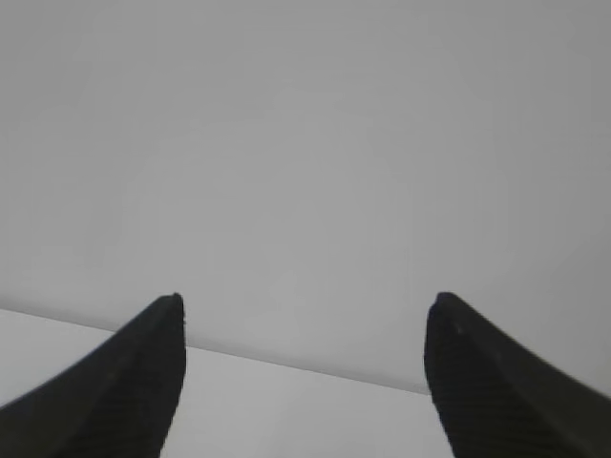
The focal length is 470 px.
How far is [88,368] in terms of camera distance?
82mm

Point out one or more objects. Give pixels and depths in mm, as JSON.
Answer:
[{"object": "white table", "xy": [287, 410], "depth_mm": 577}]

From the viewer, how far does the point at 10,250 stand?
0.670 meters

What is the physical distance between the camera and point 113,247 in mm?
634

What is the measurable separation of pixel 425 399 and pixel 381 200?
27.8cm

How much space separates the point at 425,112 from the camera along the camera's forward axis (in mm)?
482

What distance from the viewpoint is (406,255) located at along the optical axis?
555mm

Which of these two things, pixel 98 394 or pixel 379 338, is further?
pixel 379 338

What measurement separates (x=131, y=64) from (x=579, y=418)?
543mm

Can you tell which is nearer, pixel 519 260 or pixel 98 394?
pixel 98 394

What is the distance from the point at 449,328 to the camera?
10.5cm

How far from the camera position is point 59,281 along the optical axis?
0.678 m

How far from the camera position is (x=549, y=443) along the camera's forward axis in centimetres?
6.7

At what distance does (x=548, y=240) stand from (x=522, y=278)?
0.175 feet

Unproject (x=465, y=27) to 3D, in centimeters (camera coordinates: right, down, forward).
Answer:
(14.8, -17.3, 44.2)

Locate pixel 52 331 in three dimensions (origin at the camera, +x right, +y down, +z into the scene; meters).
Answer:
(-0.356, 0.168, 0.661)

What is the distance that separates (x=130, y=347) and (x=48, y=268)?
0.675 m

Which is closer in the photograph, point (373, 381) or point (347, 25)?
point (347, 25)
